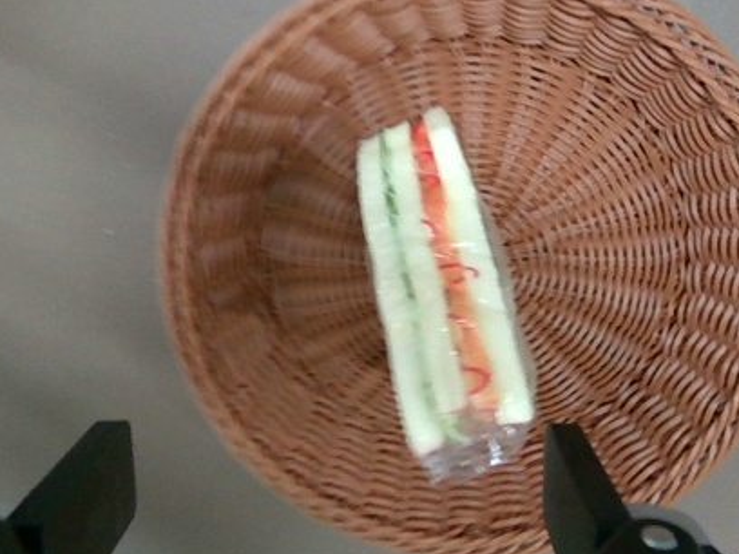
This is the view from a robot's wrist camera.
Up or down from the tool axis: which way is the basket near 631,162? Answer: up
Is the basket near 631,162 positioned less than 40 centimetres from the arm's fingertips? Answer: yes
